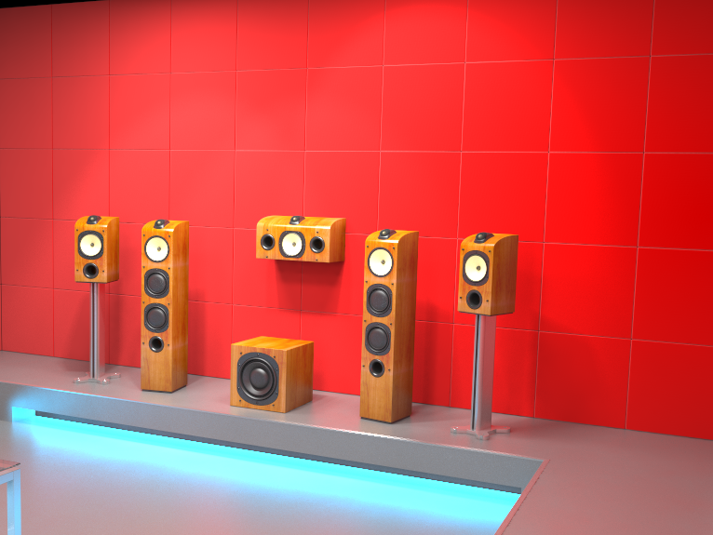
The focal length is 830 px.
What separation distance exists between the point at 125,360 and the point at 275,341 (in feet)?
4.93

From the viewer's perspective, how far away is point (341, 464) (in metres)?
4.51

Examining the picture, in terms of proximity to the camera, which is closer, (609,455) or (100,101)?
(609,455)

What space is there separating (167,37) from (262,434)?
2.73 m

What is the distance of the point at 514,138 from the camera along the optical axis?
4634 millimetres

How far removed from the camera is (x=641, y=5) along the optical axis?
14.2 ft

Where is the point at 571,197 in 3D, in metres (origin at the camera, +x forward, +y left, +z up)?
(4.53, -1.18, 0.38)

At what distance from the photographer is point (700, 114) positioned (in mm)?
4256

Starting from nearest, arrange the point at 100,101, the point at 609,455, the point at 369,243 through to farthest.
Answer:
the point at 609,455 < the point at 369,243 < the point at 100,101

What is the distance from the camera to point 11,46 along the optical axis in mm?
6011

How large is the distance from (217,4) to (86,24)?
1.05 m

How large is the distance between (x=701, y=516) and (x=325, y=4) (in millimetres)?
3515

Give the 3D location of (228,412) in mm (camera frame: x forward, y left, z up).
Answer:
(4586, 713, -810)

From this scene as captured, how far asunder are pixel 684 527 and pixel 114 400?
3195mm

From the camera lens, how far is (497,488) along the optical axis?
4.17 meters

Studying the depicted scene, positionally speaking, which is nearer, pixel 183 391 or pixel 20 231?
pixel 183 391

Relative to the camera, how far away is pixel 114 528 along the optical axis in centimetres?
354

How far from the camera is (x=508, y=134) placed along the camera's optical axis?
4645 mm

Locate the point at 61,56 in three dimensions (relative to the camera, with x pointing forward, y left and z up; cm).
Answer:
(584, 206, 147)

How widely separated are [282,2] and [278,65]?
382mm

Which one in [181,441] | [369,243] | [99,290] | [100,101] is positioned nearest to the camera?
[369,243]

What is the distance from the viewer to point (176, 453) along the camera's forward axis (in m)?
4.63
